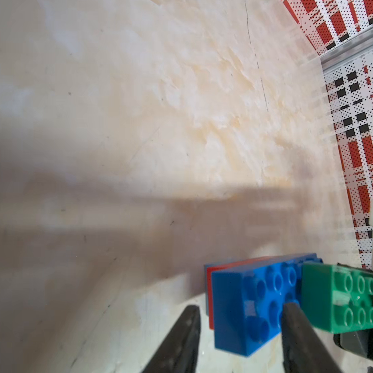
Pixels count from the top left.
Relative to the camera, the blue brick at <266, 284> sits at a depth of 103 millimeters.
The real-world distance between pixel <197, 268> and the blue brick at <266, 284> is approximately 61 millimeters.
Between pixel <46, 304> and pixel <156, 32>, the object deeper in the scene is pixel <156, 32>.
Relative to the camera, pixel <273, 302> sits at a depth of 104 millimeters.
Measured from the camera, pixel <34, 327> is 103 millimeters away.
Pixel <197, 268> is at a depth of 155 millimeters.
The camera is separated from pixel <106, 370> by 113 millimeters.
